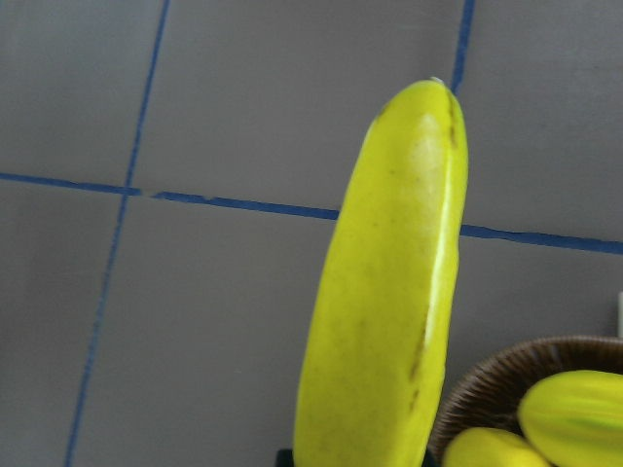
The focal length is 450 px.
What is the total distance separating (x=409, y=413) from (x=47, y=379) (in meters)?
0.618

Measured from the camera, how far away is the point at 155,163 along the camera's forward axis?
57.4 cm

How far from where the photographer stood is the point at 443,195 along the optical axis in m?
0.123

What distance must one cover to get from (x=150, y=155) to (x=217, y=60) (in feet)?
0.483

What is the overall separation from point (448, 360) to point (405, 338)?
31.3cm

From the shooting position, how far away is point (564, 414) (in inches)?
12.09

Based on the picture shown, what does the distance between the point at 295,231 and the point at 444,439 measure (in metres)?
0.241

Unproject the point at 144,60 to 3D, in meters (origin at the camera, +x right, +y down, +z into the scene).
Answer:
(-0.229, -0.234, 0.614)

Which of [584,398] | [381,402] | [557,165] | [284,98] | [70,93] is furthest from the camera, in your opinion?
[70,93]

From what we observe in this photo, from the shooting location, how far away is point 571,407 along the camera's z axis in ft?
1.006

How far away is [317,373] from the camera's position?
128 mm

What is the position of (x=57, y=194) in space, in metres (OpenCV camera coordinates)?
(-0.361, -0.054, 0.638)

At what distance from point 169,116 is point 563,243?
1.541 ft

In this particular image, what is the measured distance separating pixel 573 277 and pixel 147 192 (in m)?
0.478

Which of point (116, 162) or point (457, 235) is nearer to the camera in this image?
point (457, 235)

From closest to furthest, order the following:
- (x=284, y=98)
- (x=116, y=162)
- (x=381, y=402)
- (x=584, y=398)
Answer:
(x=381, y=402) → (x=584, y=398) → (x=284, y=98) → (x=116, y=162)

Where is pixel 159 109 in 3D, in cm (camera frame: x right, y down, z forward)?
(-20.0, -16.0, 58.8)

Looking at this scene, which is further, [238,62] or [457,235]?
[238,62]

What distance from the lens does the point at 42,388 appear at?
587 millimetres

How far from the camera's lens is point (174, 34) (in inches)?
23.62

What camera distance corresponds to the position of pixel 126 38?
636mm

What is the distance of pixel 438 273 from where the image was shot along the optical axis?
116 millimetres

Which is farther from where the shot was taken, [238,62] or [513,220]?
[238,62]
